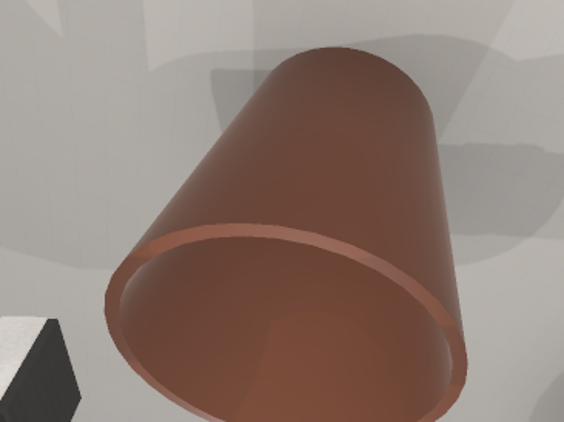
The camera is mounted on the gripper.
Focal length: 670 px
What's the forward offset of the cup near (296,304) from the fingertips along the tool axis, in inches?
about 1.9 inches

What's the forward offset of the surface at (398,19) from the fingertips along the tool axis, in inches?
about 2.8 inches

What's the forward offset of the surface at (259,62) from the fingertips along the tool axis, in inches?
about 3.2 inches

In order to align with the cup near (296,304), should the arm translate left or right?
left

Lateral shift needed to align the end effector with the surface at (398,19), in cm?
right by 1.3 centimetres

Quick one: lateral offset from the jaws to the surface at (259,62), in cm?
left by 2.3 centimetres

